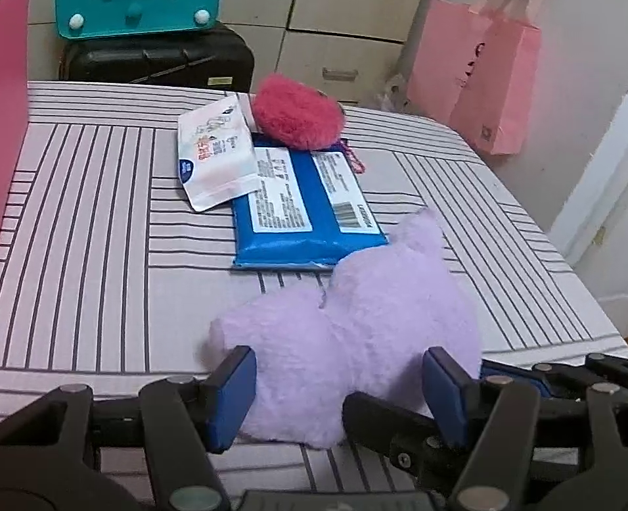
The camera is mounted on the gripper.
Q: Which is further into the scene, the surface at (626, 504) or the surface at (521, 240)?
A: surface at (521, 240)
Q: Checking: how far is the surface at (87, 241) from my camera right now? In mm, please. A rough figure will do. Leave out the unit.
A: 226
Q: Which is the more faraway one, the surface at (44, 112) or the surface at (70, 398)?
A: surface at (44, 112)
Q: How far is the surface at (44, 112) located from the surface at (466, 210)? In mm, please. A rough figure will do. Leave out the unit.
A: 312
